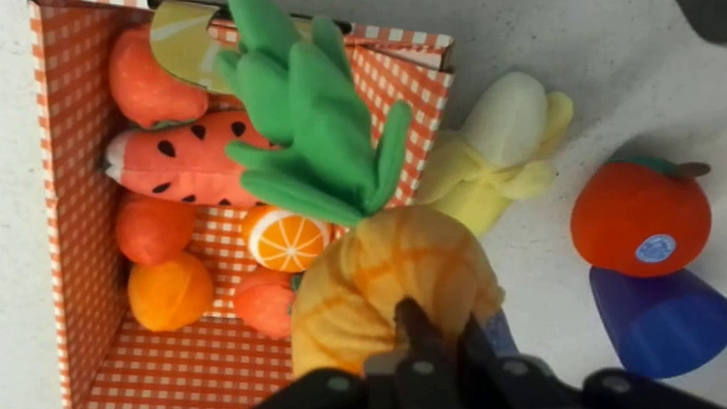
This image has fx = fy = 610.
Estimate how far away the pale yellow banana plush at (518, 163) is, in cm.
34.9
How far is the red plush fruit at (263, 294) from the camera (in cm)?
40.7
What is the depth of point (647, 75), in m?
0.377
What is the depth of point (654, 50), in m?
0.368
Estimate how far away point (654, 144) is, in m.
0.405
